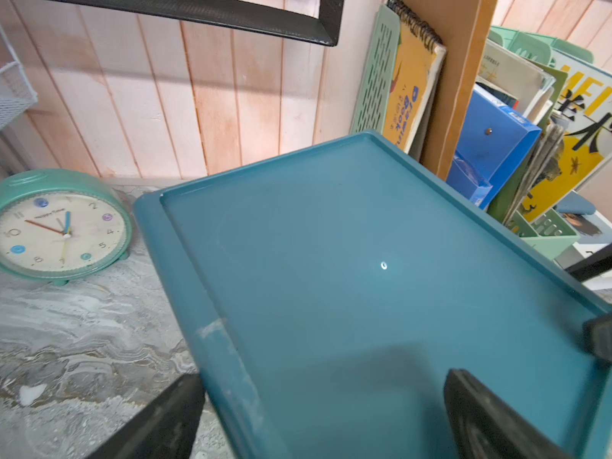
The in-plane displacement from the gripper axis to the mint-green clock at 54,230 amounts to 296 millimetres to the left and 36 millimetres down.
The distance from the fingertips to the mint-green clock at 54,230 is 354 millimetres.
